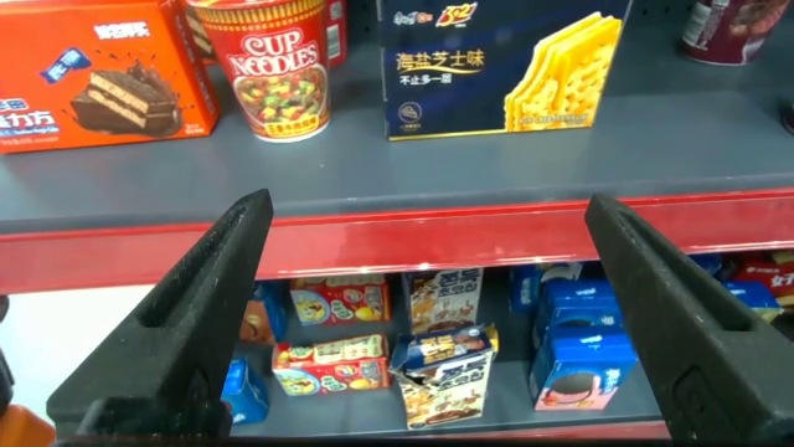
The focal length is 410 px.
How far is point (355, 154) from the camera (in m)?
0.310
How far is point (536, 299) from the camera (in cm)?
65.9
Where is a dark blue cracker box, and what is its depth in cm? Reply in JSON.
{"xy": [586, 359], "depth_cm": 50.0}
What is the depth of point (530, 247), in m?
0.274
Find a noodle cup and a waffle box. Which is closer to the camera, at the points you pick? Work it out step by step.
Noodle cup: pixel (266, 32), depth ≈ 25.7 cm
Waffle box: pixel (494, 63), depth ≈ 28.3 cm
Compare the depths: 25.7 < 28.3
Closer to the camera: noodle cup
